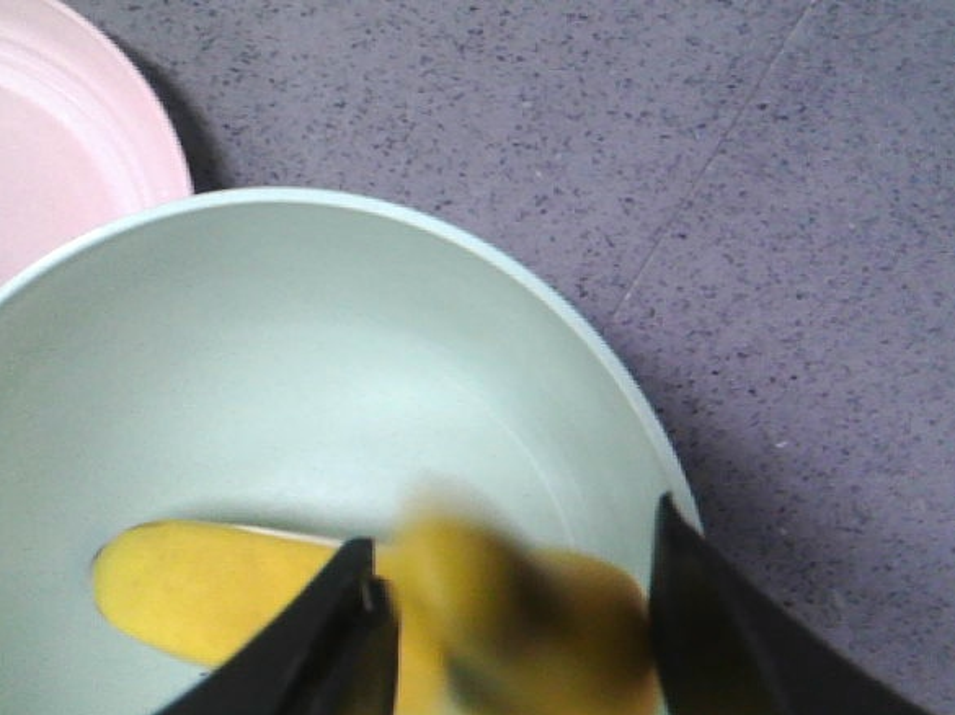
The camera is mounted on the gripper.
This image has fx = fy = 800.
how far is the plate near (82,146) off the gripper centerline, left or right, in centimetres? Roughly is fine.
15 cm left.
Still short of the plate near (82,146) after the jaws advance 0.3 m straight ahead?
Nope.
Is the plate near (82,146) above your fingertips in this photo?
Yep.
